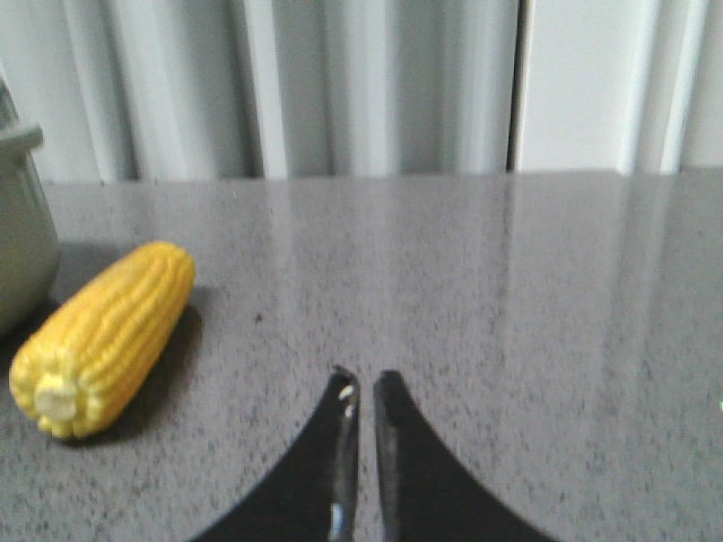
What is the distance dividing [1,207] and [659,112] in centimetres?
64.5

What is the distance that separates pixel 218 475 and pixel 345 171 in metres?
0.51

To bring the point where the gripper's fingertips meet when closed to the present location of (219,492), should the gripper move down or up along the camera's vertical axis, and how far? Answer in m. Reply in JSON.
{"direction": "down", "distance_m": 0.057}

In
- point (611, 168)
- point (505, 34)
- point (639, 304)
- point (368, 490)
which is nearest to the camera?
point (368, 490)

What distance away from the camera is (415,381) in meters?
0.28

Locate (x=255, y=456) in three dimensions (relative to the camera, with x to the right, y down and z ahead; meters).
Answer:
(-0.045, 0.081, 0.228)

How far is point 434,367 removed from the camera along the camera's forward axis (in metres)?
0.29

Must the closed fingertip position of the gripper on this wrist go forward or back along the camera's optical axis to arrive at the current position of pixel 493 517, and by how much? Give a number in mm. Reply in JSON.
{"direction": "back", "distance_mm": 53}

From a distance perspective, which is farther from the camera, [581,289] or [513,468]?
[581,289]

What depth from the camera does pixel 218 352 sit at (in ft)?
0.99

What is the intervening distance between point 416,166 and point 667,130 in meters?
0.29

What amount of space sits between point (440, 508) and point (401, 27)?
0.63m

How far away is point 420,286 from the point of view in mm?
377

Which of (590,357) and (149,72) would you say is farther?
(149,72)

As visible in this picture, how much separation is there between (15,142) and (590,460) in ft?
1.00

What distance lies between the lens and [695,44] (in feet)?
1.99

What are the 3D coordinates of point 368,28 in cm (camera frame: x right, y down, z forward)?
(0.3, -25.8, 62.3)

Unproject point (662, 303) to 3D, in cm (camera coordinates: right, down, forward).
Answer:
(18.6, 2.8, 34.9)

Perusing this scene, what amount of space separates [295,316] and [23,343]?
15.3cm

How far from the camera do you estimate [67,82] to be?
0.63 metres

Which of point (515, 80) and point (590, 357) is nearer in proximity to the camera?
point (590, 357)

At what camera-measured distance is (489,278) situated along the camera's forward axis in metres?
0.39

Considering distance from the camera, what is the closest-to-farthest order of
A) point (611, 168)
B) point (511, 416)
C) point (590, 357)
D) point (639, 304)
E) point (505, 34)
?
point (511, 416) < point (590, 357) < point (639, 304) < point (505, 34) < point (611, 168)

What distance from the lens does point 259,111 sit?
0.65 metres

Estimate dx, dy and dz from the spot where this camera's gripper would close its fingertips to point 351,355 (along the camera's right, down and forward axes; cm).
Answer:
(-0.8, 2.0, 18.1)

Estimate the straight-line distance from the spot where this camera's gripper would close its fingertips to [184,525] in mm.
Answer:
121

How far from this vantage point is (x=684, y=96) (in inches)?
24.70
